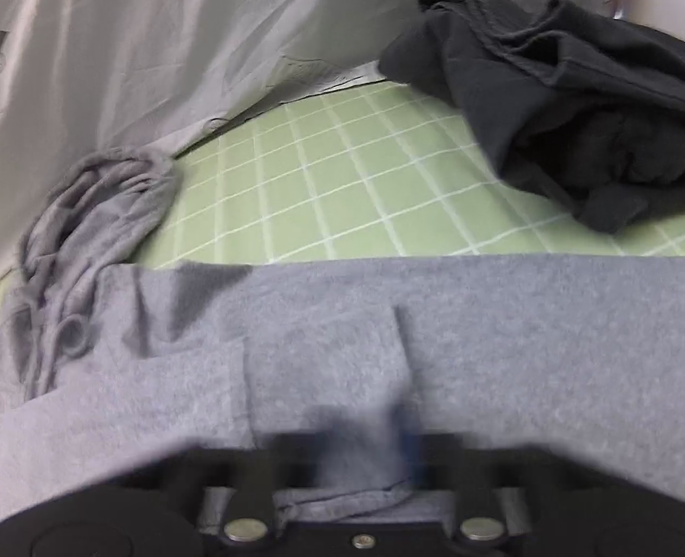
Let me know the depth of the surface at (357, 50). Report lengths in cm. No need to be exact. Return JSON. Answer: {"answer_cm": 37}
How far do you reckon the surface at (370, 69) is from the surface at (218, 32), in cm? No need to be exact. Return JSON. Answer: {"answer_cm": 16}
What's the distance to the surface at (189, 38) from the camera position, in cm? No need to be exact. Return JSON. Answer: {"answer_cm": 33}
How far back from the lens is the surface at (370, 69), in cm? No need to be exact. Return JSON. Answer: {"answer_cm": 38}
Tell me the distance from the viewpoint to the surface at (514, 290). Report lengths in cm. No need to be exact. Return JSON. Answer: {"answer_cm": 19}
